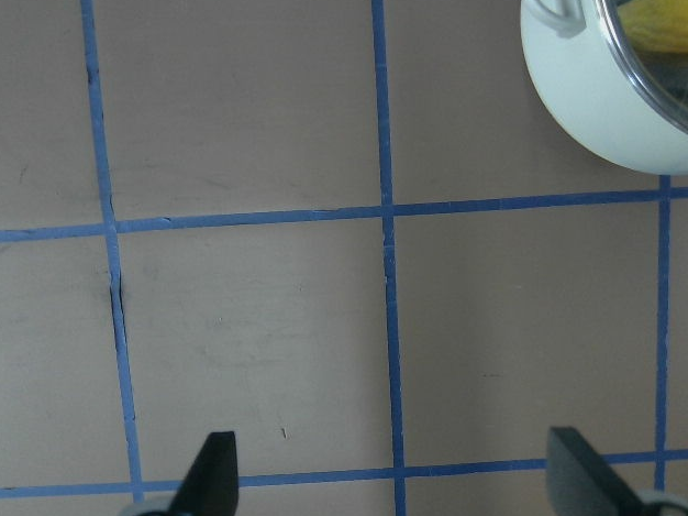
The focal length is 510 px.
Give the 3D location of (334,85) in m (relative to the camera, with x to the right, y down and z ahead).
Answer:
(-0.008, -0.144, 0.425)

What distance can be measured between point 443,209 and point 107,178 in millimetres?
289

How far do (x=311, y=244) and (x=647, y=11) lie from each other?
297 mm

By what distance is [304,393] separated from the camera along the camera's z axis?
0.46 m

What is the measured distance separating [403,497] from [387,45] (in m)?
0.40

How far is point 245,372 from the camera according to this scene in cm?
45.6

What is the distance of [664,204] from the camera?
1.427 feet

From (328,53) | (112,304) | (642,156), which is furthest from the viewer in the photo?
(112,304)

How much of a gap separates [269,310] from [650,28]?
355mm

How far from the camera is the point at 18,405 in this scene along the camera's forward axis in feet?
1.51

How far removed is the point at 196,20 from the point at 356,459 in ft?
1.33

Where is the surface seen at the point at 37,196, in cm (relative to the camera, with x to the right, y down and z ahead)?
(-26.3, -5.3, 43.8)

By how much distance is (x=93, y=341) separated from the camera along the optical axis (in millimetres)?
453

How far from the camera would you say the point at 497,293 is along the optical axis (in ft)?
1.46

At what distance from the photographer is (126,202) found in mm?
438

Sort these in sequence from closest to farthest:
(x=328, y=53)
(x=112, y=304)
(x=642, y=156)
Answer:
(x=642, y=156) → (x=328, y=53) → (x=112, y=304)

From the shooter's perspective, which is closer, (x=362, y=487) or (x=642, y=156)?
(x=642, y=156)

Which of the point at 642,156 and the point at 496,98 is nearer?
the point at 642,156

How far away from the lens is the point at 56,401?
1.510ft

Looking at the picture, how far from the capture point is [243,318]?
0.45 m

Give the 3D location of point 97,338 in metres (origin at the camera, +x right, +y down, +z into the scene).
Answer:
(-0.218, 0.071, 0.453)

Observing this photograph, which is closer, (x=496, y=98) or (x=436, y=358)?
(x=496, y=98)

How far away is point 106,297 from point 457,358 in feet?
1.03
